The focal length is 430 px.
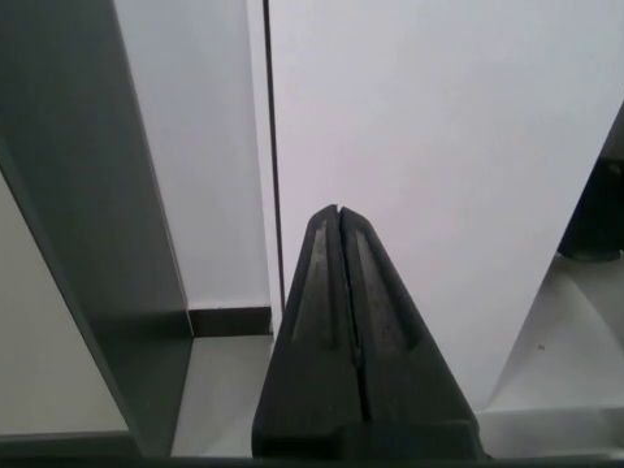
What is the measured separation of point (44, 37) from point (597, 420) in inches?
31.40

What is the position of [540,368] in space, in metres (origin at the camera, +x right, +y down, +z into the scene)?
(0.313, 0.185, 0.585)

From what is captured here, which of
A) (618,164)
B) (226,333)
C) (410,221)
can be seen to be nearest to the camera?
(410,221)

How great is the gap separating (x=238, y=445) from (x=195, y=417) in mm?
87

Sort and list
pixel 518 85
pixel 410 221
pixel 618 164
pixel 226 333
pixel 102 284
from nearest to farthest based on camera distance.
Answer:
pixel 518 85 → pixel 410 221 → pixel 102 284 → pixel 618 164 → pixel 226 333

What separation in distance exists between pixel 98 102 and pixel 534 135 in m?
0.409

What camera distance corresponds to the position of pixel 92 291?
41.7 centimetres

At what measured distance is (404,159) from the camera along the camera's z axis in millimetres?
313

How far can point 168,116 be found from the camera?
0.565 m

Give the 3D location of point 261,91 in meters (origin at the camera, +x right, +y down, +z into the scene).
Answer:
(-0.032, -0.093, 0.278)

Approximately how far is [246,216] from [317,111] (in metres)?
0.394

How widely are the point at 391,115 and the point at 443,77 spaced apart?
40mm

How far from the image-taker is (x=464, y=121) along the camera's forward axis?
0.977 feet

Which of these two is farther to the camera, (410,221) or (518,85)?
(410,221)

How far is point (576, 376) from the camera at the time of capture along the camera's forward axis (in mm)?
575

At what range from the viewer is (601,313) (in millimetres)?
648

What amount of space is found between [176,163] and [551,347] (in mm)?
596

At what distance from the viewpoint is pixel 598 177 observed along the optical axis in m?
0.531

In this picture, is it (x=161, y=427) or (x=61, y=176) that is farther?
(x=161, y=427)

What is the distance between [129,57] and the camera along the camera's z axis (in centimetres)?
52.2

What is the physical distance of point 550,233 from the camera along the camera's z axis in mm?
363

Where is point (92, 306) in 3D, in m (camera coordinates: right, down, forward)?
(-0.216, 0.071, 0.416)

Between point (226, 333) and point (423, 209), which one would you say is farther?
point (226, 333)
